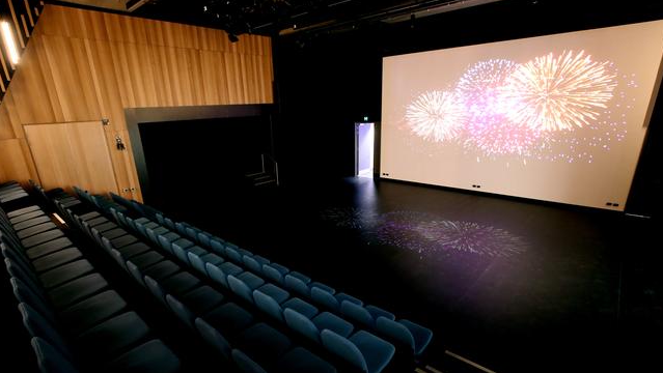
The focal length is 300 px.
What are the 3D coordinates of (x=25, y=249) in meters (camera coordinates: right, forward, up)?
(-3.18, 3.17, -0.65)

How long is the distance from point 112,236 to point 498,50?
7.34m

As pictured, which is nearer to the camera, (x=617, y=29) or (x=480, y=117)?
(x=617, y=29)

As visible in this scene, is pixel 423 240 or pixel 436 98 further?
pixel 436 98

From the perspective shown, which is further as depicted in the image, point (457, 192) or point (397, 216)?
point (457, 192)

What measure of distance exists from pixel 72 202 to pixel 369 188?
5.97 m

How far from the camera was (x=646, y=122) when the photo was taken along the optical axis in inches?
198

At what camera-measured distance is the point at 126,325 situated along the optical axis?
2.14 metres

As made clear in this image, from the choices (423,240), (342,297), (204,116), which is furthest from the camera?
(204,116)

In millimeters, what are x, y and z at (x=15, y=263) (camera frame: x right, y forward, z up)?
(-2293, 2214, -560)

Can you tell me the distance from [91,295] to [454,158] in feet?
22.6

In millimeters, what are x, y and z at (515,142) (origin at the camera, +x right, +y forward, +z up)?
(3807, 6267, 913)

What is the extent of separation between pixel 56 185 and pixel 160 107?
2310 mm

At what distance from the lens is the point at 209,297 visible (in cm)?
271

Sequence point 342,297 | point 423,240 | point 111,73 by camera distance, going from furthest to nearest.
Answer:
1. point 111,73
2. point 423,240
3. point 342,297

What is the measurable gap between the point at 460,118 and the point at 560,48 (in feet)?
6.81

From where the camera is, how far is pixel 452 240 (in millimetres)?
4852

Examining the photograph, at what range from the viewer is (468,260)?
4.27 metres

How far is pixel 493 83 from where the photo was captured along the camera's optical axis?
627cm

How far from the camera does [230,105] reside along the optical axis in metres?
7.51

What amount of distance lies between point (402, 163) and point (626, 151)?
4276 millimetres

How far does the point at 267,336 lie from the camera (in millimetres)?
2259

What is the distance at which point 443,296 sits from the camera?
3.52 metres
